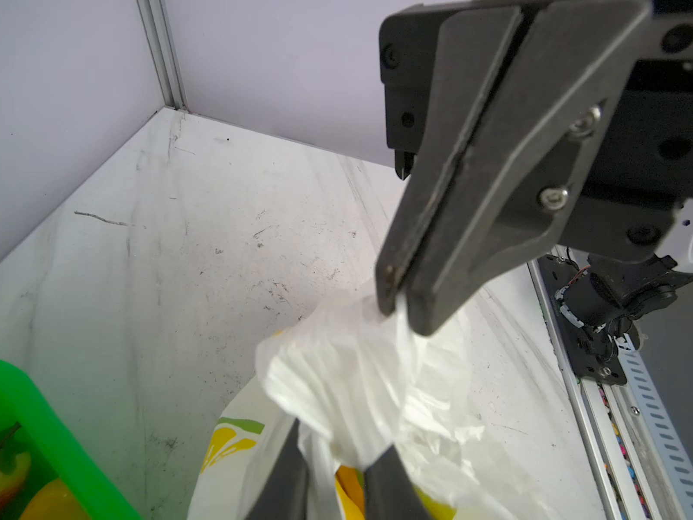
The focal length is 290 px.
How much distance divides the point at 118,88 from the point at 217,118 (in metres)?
0.18

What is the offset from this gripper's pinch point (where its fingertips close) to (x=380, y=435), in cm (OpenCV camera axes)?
(1.0, -1.3, -2.8)

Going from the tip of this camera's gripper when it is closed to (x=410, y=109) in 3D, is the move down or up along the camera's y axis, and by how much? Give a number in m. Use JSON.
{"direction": "up", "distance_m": 0.103}

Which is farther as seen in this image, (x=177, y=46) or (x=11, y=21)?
(x=177, y=46)

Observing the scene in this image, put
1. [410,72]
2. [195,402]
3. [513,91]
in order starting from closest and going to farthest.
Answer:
[513,91] → [410,72] → [195,402]

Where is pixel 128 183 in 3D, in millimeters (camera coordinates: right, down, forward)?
(-329, -107, 433)

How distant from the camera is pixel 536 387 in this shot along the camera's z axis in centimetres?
37.8

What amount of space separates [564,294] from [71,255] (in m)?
0.68

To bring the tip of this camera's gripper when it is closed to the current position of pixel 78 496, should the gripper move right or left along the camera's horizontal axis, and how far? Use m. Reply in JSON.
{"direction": "left", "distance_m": 0.156}

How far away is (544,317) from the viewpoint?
459 millimetres

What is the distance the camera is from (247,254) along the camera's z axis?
0.41 meters

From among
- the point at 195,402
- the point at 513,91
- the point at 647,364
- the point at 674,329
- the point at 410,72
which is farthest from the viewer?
the point at 674,329

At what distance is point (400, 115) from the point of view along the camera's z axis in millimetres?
115

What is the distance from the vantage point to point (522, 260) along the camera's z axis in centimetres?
9.0

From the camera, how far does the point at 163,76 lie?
0.56 meters

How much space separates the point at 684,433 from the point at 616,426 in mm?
93

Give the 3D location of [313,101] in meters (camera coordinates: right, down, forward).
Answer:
(-0.066, -0.295, 0.577)

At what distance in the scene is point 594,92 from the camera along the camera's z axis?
6.6cm

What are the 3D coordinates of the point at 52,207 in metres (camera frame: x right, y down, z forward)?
(-0.412, -0.069, 0.399)

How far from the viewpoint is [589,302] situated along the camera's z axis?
41.3 cm

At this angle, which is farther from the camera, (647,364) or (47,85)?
(647,364)

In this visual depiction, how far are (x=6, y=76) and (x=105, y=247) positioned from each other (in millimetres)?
198

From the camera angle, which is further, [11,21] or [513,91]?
[11,21]

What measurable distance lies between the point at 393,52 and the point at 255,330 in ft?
1.02

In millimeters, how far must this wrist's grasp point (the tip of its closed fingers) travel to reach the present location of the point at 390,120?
107

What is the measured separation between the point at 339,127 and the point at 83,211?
0.45 metres

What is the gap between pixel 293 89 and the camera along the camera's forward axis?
0.56m
